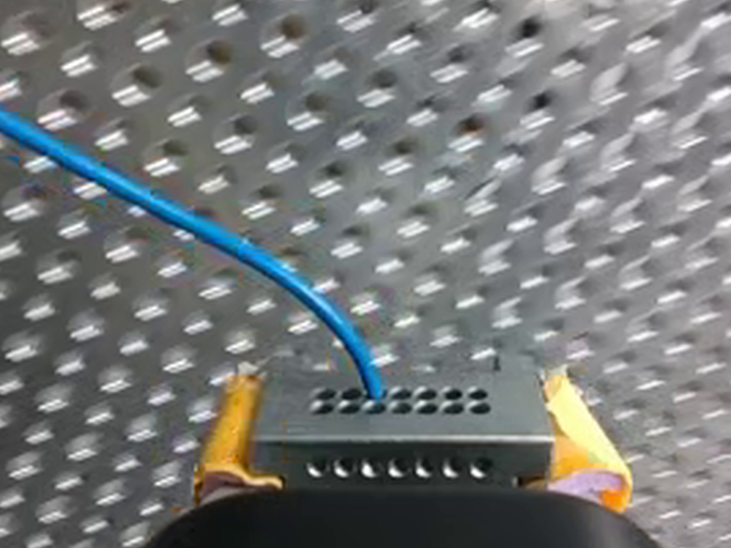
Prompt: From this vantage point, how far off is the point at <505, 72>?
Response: 0.221 m

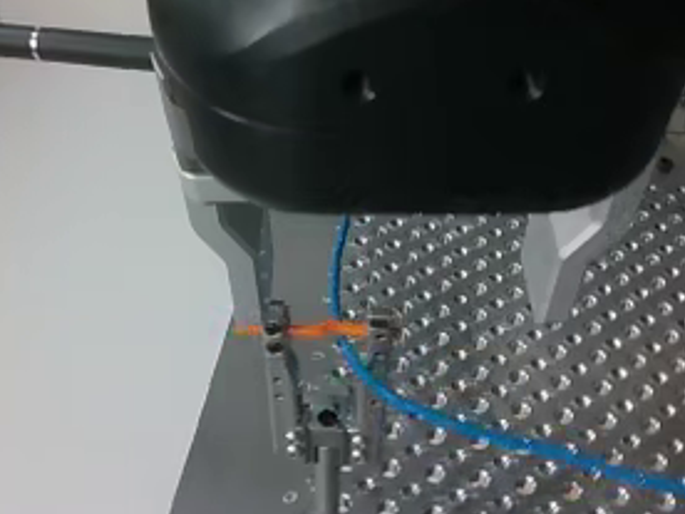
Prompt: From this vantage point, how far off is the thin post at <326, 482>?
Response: 0.232 m

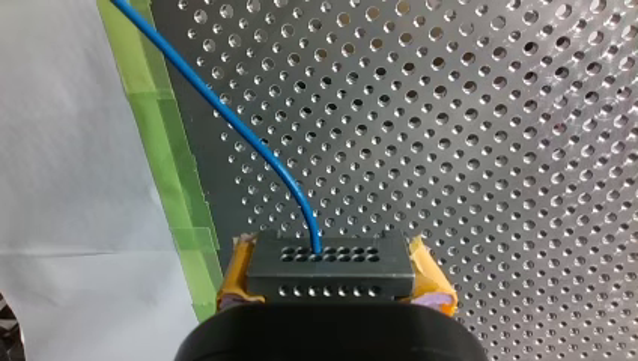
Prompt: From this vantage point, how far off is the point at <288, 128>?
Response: 0.356 m

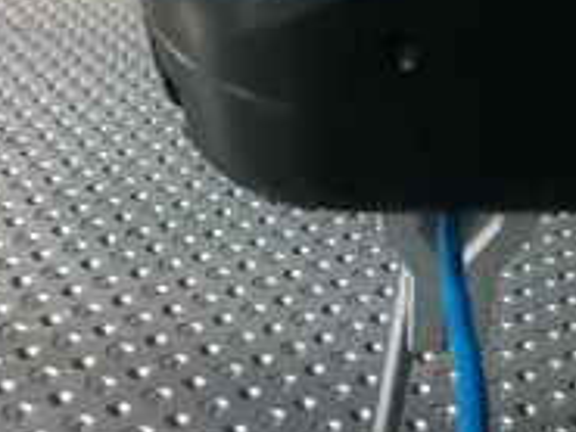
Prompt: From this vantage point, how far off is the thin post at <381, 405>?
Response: 0.283 m

